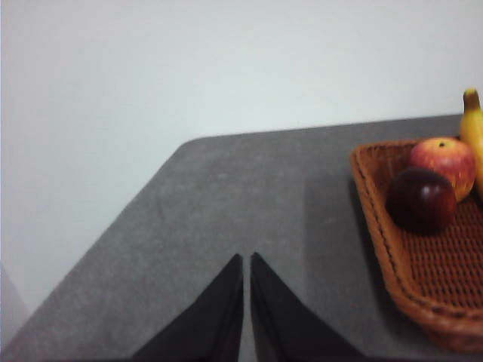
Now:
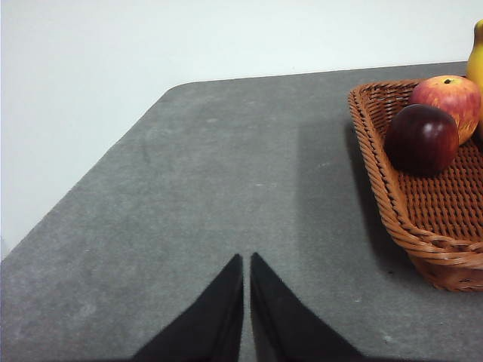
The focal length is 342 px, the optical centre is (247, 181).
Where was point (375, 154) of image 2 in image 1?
[376, 217]
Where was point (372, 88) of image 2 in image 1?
[372, 148]
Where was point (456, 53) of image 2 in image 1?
[452, 106]
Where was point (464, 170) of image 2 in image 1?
[464, 227]
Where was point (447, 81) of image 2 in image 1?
[441, 144]
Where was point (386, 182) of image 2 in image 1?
[387, 246]
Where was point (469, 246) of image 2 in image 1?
[467, 314]
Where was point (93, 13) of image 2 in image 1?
[112, 78]
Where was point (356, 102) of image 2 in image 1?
[357, 162]
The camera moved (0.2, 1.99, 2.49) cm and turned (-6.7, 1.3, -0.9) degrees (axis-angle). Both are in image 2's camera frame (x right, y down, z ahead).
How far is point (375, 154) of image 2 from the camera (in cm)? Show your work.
Same point in image 1: (376, 217)
Lens distortion: small
Without the rotation = (376, 217) rotated by (6.7, -1.3, 0.9) degrees = (366, 179)
Parallax in y = 179 - 154 = 25 px
Pixels from centre = 179 - 181 = -2 px
Depth = (focal length · move down - pixels from centre · move ahead) / parallax = (342 · 1.99 - (-2) · 2.49) / 25 = (680.58 - (-4.98)) / 25 = 685.56 / 25 = 27.4 cm
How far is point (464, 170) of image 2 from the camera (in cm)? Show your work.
Same point in image 1: (464, 227)
Lens distortion: small
Without the rotation = (464, 227) rotated by (6.7, -1.3, 0.9) degrees = (451, 190)
Parallax in y = 190 - 170 = 20 px
Pixels from centre = 190 - 181 = 9 px
Depth = (focal length · move down - pixels from centre · move ahead) / parallax = (342 · 1.99 - 9 · 2.49) / 20 = (680.58 - 22.41) / 20 = 658.17 / 20 = 32.9 cm
